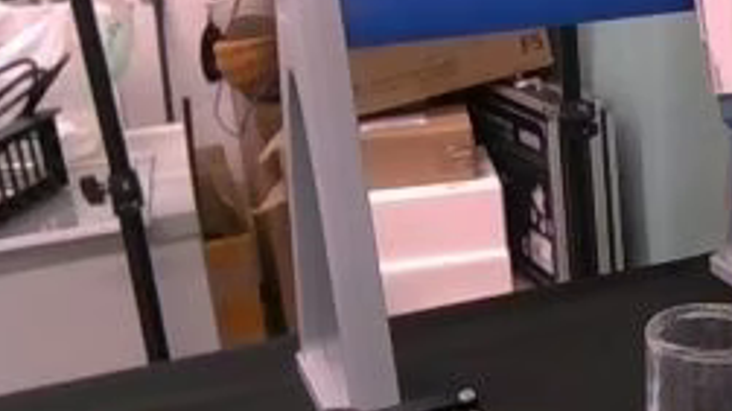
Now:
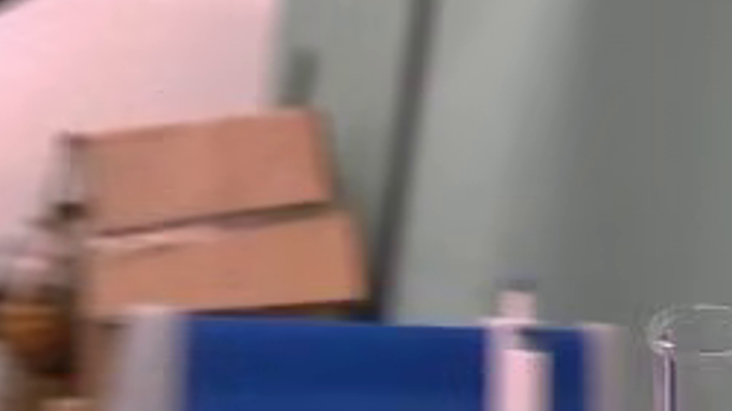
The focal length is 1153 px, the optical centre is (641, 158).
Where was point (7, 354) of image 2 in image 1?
[233, 89]
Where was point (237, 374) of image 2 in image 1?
out of view
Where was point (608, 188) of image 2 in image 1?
out of view
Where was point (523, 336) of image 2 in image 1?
out of view
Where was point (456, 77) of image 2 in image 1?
out of view
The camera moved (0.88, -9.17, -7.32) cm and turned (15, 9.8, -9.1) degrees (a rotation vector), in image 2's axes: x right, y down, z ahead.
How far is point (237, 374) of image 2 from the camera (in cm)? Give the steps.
Match in image 1: out of view, so can't triangulate
Estimated depth ~ 60.4 cm
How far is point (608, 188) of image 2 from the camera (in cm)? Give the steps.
Match in image 1: out of view, so can't triangulate
Estimated depth ~ 135.8 cm
